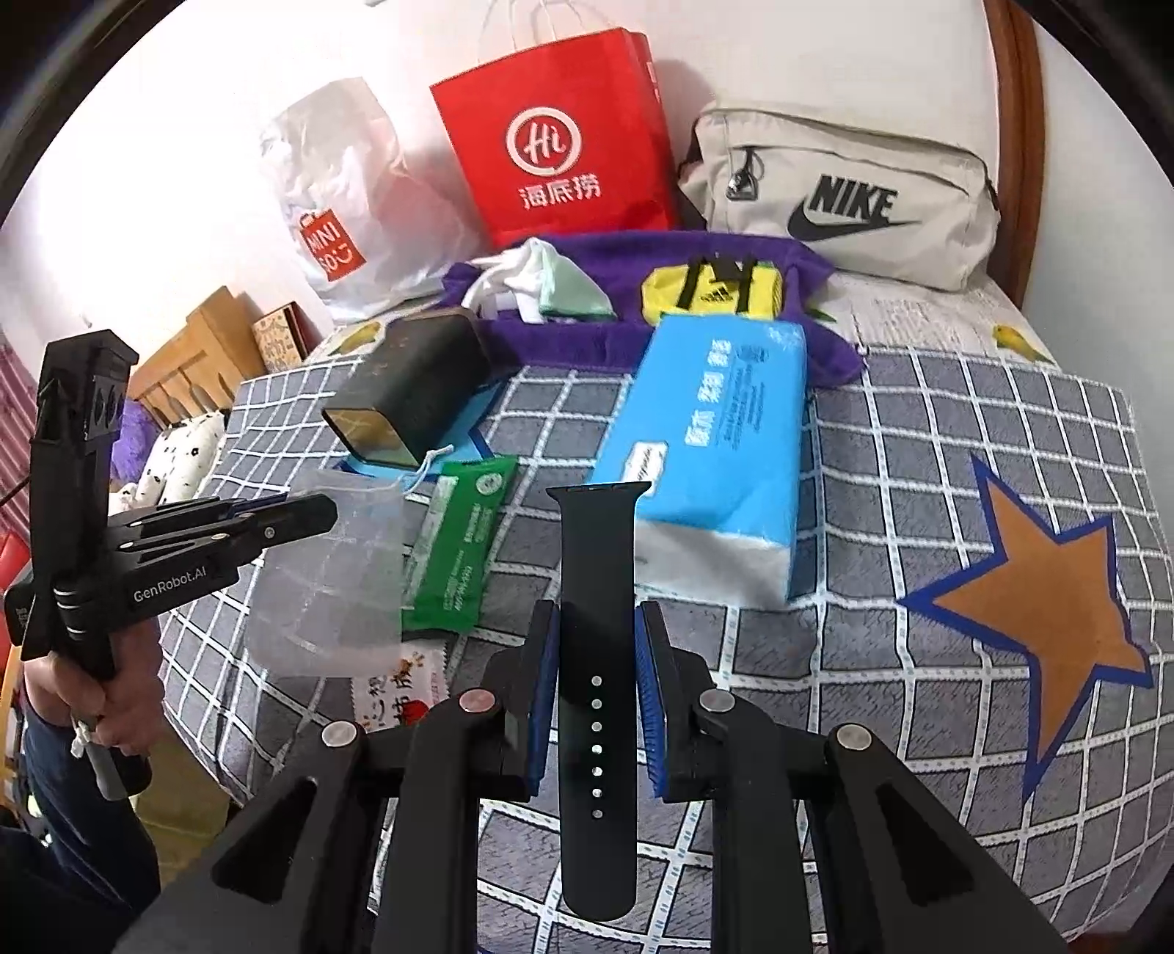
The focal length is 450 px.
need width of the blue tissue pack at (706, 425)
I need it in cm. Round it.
8 cm

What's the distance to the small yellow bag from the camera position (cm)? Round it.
33 cm

